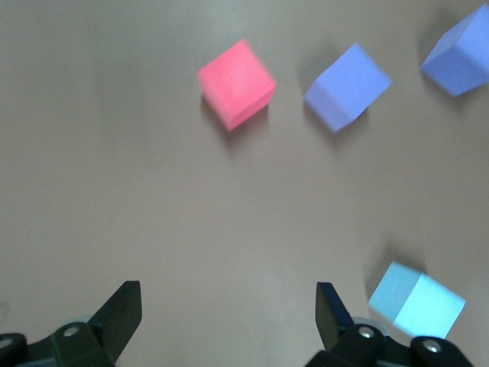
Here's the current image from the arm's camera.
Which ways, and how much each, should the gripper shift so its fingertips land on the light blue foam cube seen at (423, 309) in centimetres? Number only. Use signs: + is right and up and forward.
(+20.2, -8.4, +14.9)

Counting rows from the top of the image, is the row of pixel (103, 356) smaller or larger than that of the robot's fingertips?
larger

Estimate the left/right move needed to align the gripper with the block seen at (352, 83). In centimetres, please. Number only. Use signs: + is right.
+12.4

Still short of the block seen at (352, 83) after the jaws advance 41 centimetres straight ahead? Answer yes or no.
no

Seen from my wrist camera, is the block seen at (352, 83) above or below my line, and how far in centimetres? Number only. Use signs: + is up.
+15.9

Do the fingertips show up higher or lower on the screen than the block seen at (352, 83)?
lower

